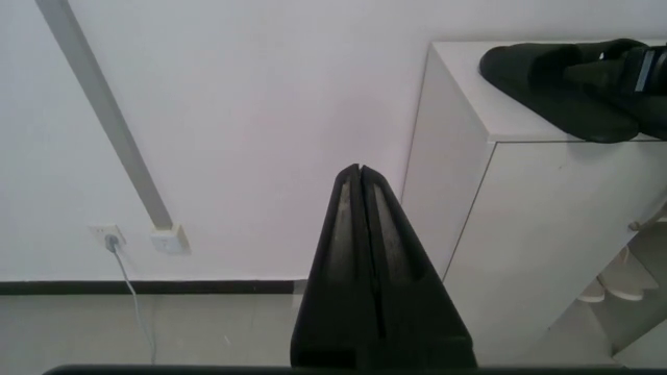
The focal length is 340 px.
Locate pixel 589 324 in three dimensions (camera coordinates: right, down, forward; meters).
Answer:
(0.532, 0.270, 0.678)

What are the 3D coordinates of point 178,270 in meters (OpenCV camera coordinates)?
(-0.341, 0.176, 0.763)

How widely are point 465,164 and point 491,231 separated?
80 millimetres

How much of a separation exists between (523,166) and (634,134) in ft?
0.260

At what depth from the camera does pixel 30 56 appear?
0.450 meters

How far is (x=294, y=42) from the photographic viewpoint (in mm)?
446

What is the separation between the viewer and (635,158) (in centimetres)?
29.1

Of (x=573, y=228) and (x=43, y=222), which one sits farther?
(x=43, y=222)

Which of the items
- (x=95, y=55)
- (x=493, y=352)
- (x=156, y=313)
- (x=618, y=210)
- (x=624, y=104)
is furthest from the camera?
(x=156, y=313)

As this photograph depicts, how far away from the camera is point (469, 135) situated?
0.318m

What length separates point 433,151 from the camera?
439 mm

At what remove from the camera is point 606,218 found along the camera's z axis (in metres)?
0.345

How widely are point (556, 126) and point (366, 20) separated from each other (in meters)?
0.268

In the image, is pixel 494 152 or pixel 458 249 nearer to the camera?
pixel 494 152

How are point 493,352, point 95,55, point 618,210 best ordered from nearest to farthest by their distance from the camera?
point 618,210
point 95,55
point 493,352

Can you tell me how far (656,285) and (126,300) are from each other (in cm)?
106.6

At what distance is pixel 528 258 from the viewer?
1.278 ft

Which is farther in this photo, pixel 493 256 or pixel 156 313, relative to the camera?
pixel 156 313

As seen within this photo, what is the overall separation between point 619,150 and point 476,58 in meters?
0.181

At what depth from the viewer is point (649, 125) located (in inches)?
10.36

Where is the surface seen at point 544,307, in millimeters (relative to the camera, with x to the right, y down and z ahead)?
(311, 167, 481)

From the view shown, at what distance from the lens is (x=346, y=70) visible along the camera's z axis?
0.473 m

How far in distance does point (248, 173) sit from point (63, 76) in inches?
11.36
